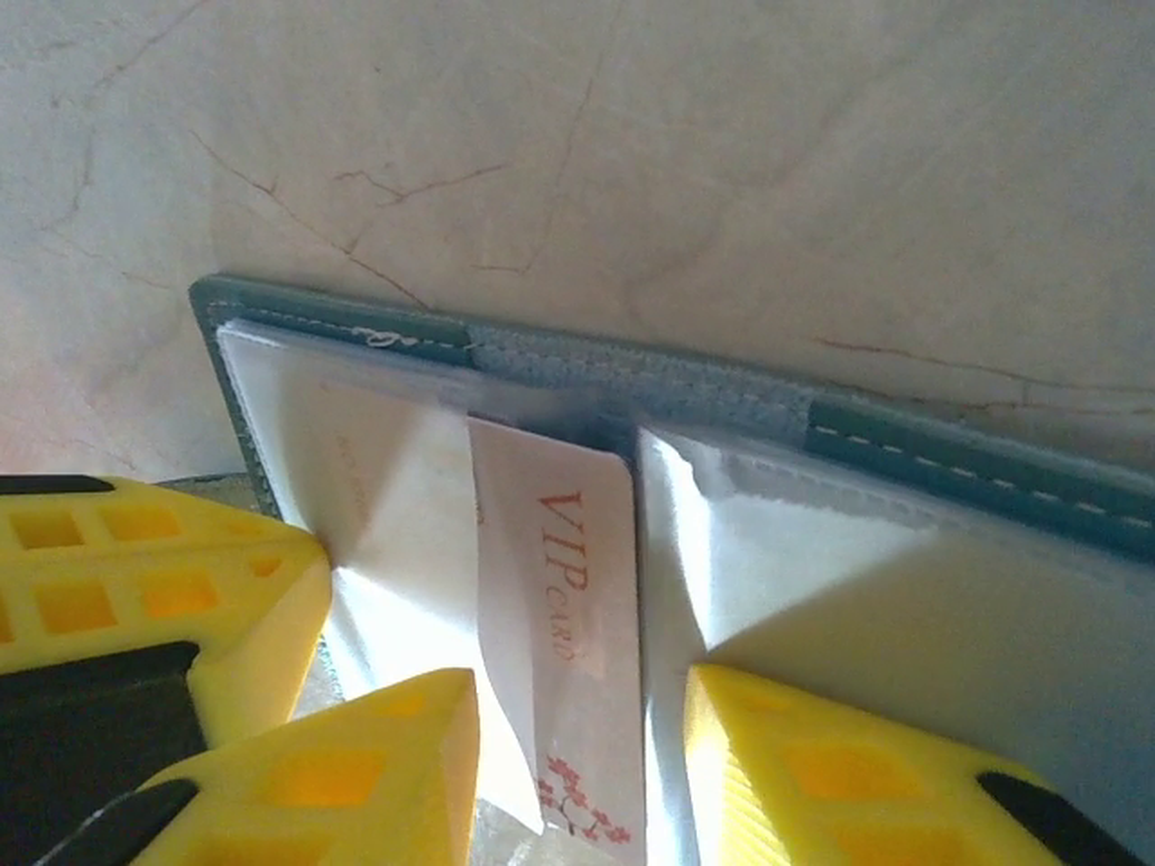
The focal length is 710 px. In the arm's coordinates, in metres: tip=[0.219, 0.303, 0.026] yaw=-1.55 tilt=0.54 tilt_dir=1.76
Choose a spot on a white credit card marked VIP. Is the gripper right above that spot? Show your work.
White credit card marked VIP: pixel (569, 598)
Where the gripper would land: (606, 665)
Error right in the image ≈ -0.005 m
Error up in the image ≈ 0.009 m
Image right, in the arm's axes = (cos(yaw), sin(yaw)) = (cos(-1.55), sin(-1.55)) = (0.021, -1.000)
Image up, in the arm's axes = (-sin(yaw), cos(yaw)) = (1.000, 0.021)
Move = error right · image right + error up · image up = -0.005 · (0.021, -1.000) + 0.009 · (1.000, 0.021) = (0.009, 0.005) m
New position = tip + move = (0.219, 0.303) + (0.009, 0.005) = (0.228, 0.308) m
Distance to move = √(0.009² + 0.005²) = 0.010 m
Lined up (within 0.02 m)? 0.010 < 0.02, so yes
